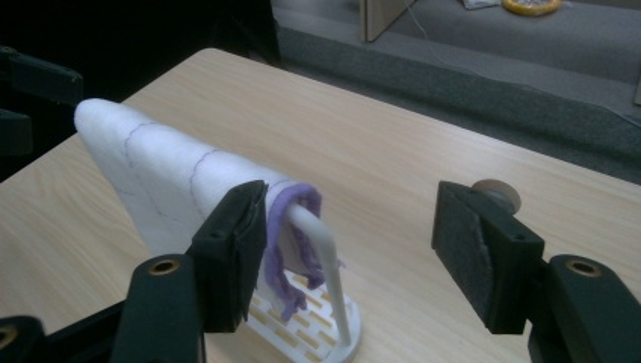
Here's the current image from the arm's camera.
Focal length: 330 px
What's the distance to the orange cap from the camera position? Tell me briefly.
This photo doesn't show any orange cap.
Find a purple hem. Give the pixel, then the depth in meters.
(274, 223), 0.111 m
How far from the camera would you say the surface at (164, 217) is? Tell me briefly.
I'd say 0.190 m.
